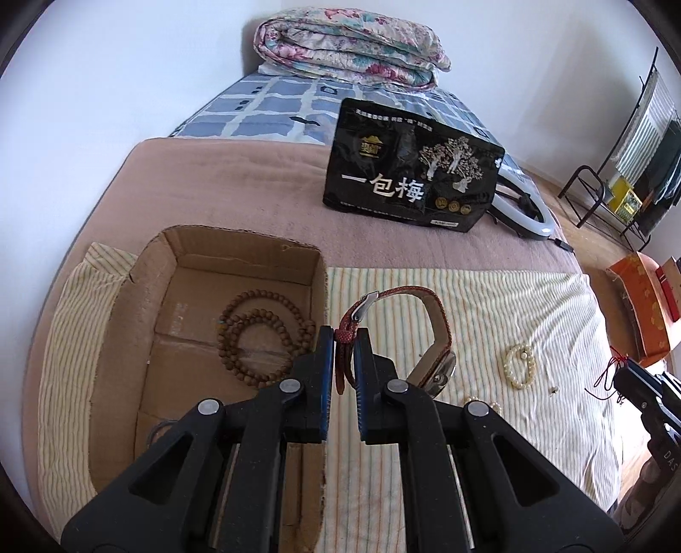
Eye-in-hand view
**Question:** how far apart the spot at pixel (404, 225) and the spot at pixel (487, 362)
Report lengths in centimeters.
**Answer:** Roughly 21.9 cm in a straight line.

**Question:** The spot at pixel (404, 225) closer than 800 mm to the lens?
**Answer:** Yep.

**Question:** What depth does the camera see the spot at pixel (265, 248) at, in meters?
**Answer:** 0.233 m.

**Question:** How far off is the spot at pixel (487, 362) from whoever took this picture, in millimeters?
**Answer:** It's 258 mm away.

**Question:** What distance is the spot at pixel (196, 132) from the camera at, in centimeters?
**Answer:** It's about 46.0 cm away.

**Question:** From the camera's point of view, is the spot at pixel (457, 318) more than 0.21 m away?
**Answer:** Yep.

